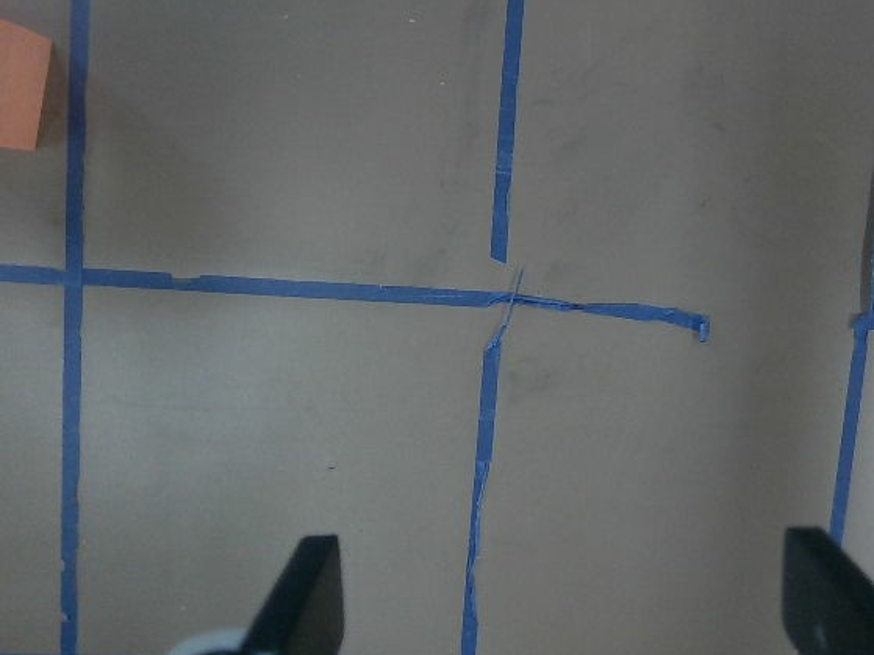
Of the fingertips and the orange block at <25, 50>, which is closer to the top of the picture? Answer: the orange block at <25, 50>
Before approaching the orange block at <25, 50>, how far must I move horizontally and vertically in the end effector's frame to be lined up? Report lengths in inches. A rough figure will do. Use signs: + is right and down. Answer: (-10, -6)
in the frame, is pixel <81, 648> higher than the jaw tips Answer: no
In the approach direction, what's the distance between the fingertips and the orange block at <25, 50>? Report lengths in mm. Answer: 235
